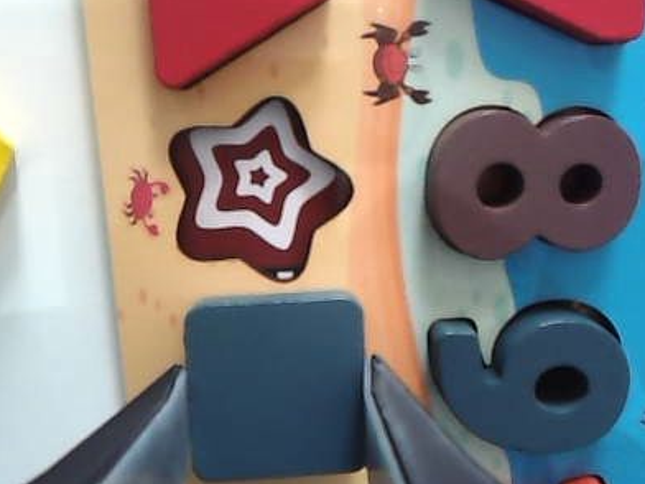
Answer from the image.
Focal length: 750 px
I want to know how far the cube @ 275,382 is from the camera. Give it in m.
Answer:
~0.134 m
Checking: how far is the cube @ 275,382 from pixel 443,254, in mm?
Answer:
~41 mm
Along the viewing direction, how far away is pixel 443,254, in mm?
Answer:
~146 mm
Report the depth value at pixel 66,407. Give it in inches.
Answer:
~5.8 in
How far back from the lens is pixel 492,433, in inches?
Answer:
~5.8 in
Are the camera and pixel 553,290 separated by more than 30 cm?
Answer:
nope
